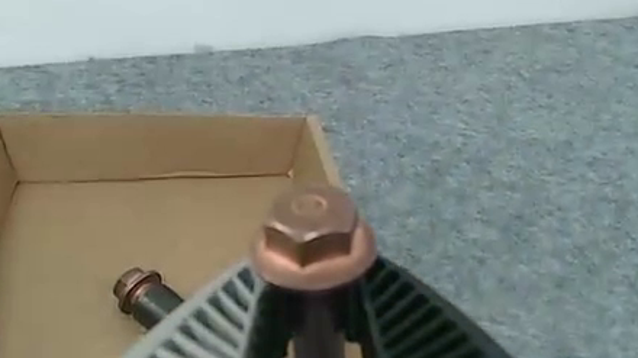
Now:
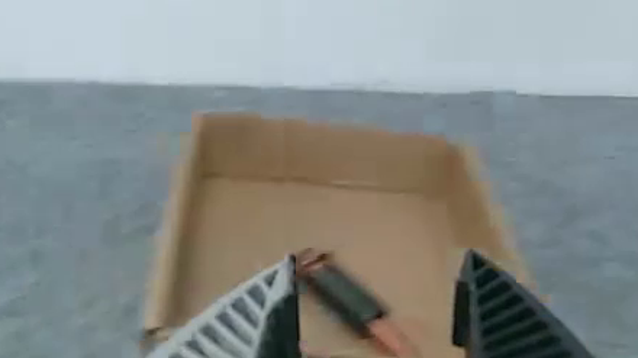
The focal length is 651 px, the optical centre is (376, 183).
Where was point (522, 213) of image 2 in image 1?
[383, 178]
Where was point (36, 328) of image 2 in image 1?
out of view
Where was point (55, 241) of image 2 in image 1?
out of view
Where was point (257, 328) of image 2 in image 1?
on the gripper
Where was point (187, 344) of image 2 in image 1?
on the gripper
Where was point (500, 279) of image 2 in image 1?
on the gripper
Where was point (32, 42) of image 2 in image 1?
out of view
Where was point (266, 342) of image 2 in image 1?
on the gripper
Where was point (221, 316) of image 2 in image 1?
on the gripper
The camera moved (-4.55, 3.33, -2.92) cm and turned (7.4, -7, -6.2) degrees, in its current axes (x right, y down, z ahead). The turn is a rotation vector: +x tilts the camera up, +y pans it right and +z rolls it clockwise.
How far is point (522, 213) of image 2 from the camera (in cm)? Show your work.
Match in image 1: (383, 178)
Lens distortion: small
Corrected for the turn = (383, 178) rotated by (-7.4, 7, 6.2) degrees = (459, 268)
Parallax in x = 459 - 522 = -63 px
Pixels from centre = 459 - 376 = 83 px
Depth = (focal length * move right - pixels from centre * move ahead) / parallax = (651 * (-4.55) - 83 * (-2.92)) / (-63) = (-2962.05 - (-242.36)) / (-63) = -2719.69 / (-63) = 43.2 cm
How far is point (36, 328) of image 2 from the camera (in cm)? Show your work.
Match in image 1: out of view, so can't triangulate
Depth ≈ 30.3 cm
